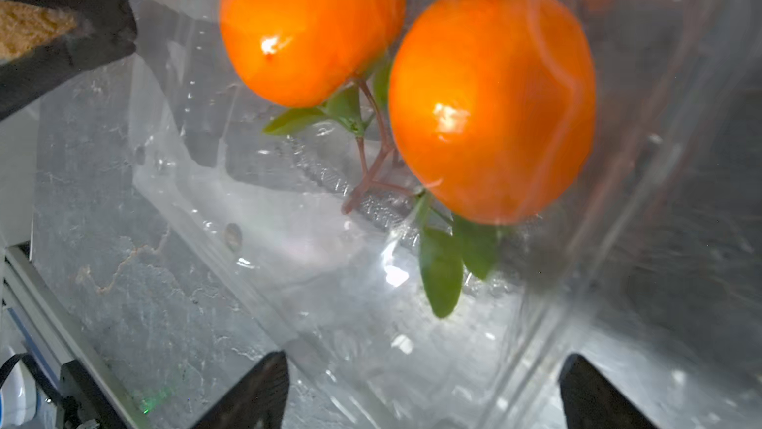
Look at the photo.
Q1. What side-to-side motion aligns the claw with the orange @ (310, 14)? No need to be exact. Tell me briefly.
A1. Estimate: 38 millimetres left.

Q2. Would the hand remain short of the orange @ (310, 14) following a 30 millimetres forward move along its axis? Answer yes or no.
A2. yes

Q3. How far should I advance the hand so its fingertips are level with the container @ (435, 385)? No need to be exact. Tell me briefly.
A3. Around 35 millimetres to go.

